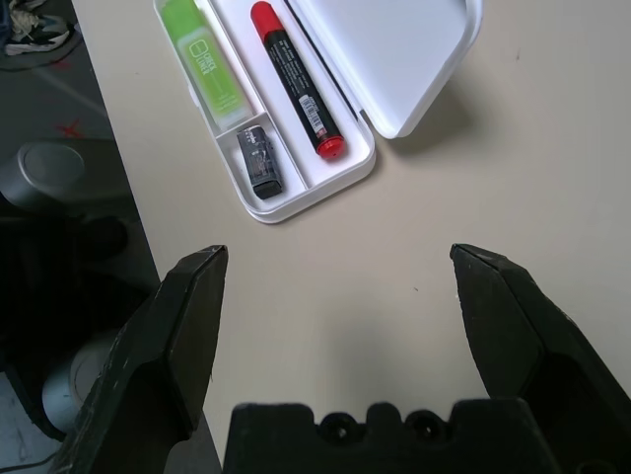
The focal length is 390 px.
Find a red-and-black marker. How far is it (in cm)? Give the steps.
Location: (316, 118)
Opposite edges: (285, 86), (308, 75)
Size in pixels = sqrt((308 - 285)^2 + (86 - 75)^2) = 25 px
Actual size ≈ 1.6 cm
Depth = focal length * actual size / size in pixels = 390 * 1.6 / 25 = 25.0 cm
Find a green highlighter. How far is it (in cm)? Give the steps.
Location: (193, 39)
Opposite edges: (187, 70), (222, 52)
Size in pixels = sqrt((222 - 187)^2 + (70 - 52)^2) = 39 px
Actual size ≈ 2.6 cm
Depth = focal length * actual size / size in pixels = 390 * 2.6 / 39 = 26.0 cm
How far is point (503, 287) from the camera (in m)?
0.092
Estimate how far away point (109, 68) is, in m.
0.281
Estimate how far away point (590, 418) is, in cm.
6.9
